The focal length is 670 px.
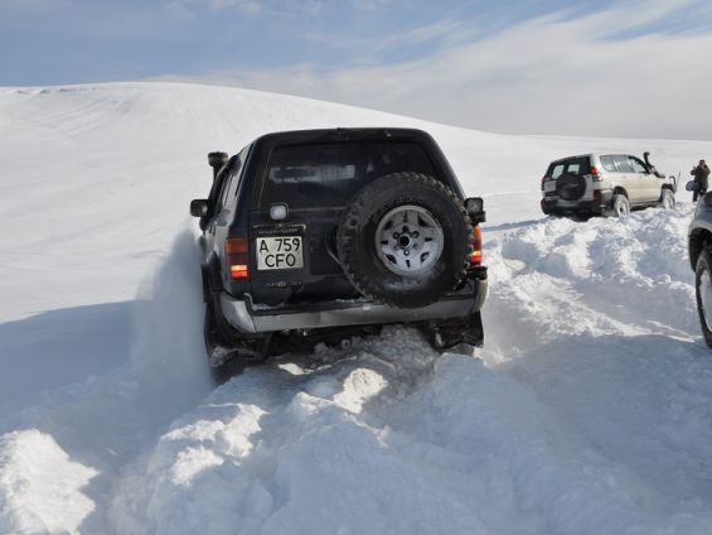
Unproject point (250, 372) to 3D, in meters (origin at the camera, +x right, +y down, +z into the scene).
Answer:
(-0.72, 0.71, 4.53)

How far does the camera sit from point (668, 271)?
25.6 ft

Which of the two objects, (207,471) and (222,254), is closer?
(207,471)

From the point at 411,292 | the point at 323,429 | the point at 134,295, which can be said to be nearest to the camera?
the point at 323,429

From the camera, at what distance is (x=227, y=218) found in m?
4.22

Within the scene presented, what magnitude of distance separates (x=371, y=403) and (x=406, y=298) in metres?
0.65

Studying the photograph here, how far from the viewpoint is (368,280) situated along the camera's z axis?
3757 millimetres

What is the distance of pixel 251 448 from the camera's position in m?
3.18

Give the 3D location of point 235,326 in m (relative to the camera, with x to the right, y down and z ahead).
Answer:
(-0.75, 0.36, 4.15)

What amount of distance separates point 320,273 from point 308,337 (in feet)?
1.87

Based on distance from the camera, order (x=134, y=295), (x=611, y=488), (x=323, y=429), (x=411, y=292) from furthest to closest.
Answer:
1. (x=134, y=295)
2. (x=411, y=292)
3. (x=323, y=429)
4. (x=611, y=488)

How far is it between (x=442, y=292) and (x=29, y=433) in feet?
7.78

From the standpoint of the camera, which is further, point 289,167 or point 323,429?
point 289,167

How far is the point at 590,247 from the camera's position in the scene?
9.52 meters

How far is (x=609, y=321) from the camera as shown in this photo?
5.79 meters

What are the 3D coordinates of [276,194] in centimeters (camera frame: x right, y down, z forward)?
(-50, -45, 417)

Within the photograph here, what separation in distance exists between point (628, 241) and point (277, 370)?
6.45m

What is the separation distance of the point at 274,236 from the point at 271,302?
0.40 m

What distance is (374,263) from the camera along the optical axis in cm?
377

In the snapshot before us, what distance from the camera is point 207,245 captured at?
223 inches

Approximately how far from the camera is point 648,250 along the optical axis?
8688 mm

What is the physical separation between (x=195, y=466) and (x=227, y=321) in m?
1.47
